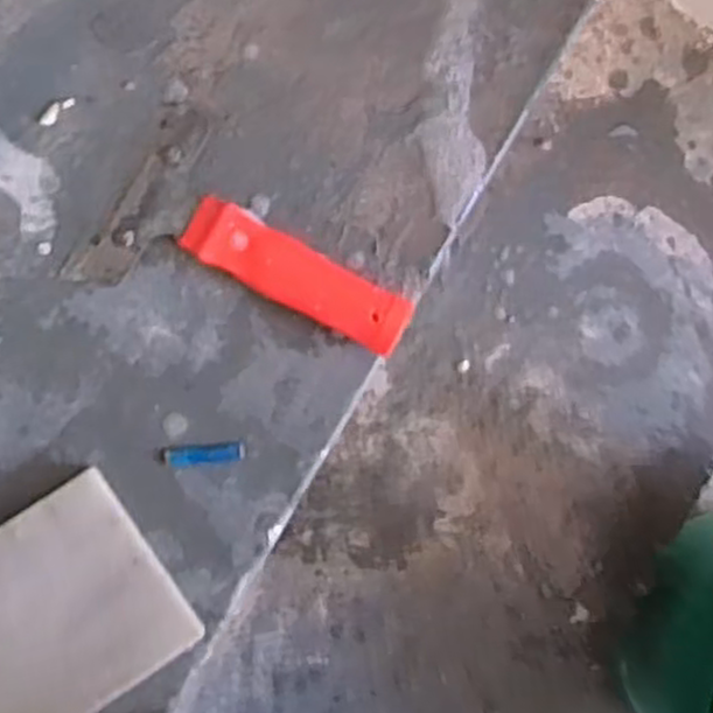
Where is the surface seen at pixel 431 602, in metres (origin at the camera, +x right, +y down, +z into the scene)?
(0.054, 0.178, 0.644)

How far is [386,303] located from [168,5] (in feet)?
0.618

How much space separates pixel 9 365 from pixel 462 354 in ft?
1.023

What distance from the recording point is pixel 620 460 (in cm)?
64.7

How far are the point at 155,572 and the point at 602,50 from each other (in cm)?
48.1

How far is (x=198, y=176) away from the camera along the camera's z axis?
0.456 m

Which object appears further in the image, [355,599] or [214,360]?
[355,599]

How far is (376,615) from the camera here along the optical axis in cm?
64.0

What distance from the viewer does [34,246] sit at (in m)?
0.452

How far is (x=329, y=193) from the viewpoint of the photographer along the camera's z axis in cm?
46.4

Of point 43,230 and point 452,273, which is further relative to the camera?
point 452,273

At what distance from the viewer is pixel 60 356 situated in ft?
1.489

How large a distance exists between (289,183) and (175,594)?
0.214 meters

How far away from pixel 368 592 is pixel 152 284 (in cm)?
29.5

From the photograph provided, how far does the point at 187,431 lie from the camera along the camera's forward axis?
0.458 m

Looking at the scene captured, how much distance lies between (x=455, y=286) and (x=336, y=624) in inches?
10.03

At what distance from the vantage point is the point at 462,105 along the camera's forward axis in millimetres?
468

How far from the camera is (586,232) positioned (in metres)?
0.650

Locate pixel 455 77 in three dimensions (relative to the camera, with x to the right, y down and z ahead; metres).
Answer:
(0.052, -0.147, 0.467)

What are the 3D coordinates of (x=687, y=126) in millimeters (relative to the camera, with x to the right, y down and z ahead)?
(251, -174, 660)

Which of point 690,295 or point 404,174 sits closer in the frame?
point 404,174
